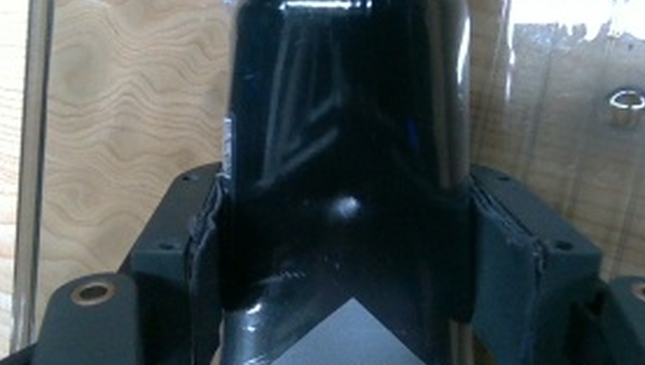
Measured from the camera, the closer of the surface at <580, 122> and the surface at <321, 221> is the surface at <321, 221>.
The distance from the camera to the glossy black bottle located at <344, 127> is 7.8 cm.
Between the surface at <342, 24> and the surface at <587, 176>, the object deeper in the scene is the surface at <587, 176>.
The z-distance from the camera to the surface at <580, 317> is 7.2 cm.
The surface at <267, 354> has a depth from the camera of 8.1 cm.
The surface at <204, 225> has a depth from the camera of 7.8 cm.
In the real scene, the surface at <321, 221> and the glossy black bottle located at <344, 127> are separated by 1.5 cm, point to point.
